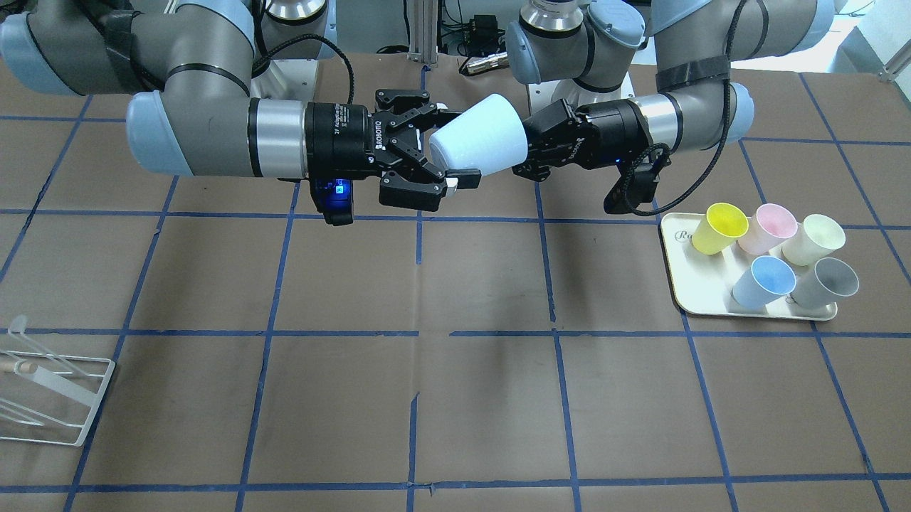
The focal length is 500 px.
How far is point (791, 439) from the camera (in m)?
0.794
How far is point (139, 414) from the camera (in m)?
0.767
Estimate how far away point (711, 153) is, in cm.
109.0
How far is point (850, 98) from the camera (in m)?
1.205
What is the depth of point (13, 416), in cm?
74.0
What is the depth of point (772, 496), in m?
0.748
